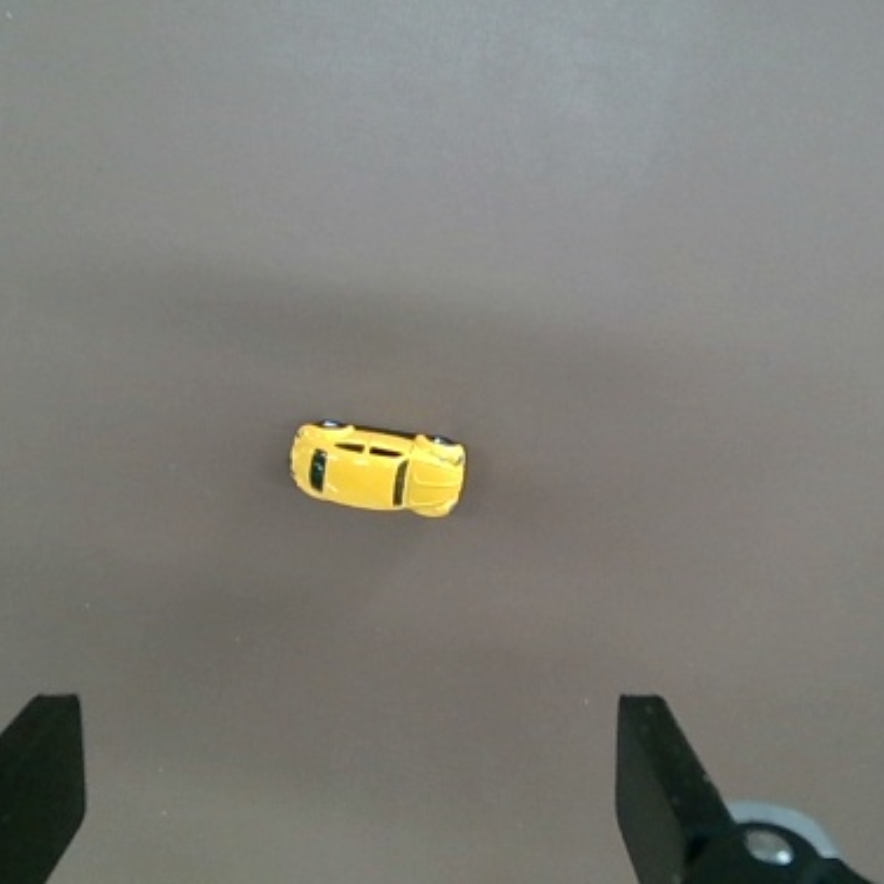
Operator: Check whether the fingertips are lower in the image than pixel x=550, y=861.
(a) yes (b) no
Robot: (b)
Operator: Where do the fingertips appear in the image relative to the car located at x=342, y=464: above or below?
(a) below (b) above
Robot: (a)
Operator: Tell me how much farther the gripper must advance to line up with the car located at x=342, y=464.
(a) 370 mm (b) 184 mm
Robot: (a)
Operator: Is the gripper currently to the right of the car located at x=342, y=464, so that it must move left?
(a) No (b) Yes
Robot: (b)
